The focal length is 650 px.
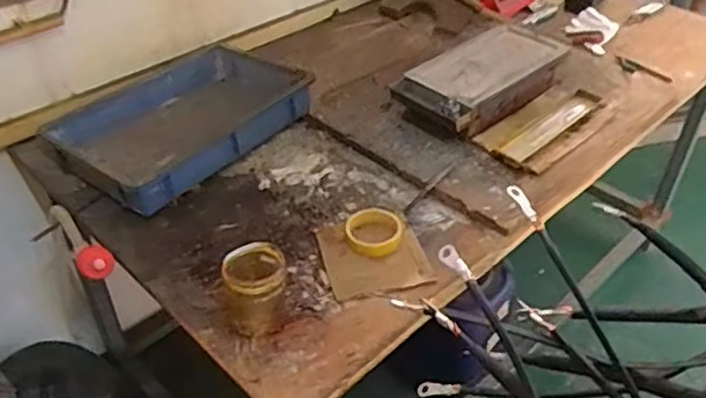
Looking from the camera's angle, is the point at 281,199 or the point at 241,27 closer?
the point at 281,199

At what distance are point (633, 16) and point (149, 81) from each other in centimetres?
131.4

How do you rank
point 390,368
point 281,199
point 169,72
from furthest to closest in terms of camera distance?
point 390,368
point 169,72
point 281,199

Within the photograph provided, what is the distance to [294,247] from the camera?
1.07m

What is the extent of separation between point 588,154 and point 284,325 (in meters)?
0.69

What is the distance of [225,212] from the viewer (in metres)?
1.11

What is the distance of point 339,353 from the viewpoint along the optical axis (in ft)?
2.93

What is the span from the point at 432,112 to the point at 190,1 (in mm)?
606

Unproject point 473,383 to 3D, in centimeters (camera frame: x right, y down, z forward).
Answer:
(31.5, 48.1, 168.8)

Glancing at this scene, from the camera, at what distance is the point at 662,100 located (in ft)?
4.63

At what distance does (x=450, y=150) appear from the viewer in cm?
125.0

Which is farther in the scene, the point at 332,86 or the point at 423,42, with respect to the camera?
the point at 423,42

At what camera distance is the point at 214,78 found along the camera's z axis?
1434 mm

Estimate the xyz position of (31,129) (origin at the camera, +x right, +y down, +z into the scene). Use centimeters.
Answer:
(-60.6, -13.2, 122.3)

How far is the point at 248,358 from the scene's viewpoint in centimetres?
89.1

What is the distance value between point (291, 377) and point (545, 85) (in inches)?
34.02

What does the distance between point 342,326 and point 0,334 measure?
2.937ft

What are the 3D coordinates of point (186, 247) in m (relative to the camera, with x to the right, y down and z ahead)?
(-0.270, 0.078, 1.054)

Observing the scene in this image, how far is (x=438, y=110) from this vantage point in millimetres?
1266

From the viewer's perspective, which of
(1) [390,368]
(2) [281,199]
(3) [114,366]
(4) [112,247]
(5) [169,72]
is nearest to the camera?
(4) [112,247]

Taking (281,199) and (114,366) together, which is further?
(114,366)

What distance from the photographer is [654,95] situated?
4.678ft

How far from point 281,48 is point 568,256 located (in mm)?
1173
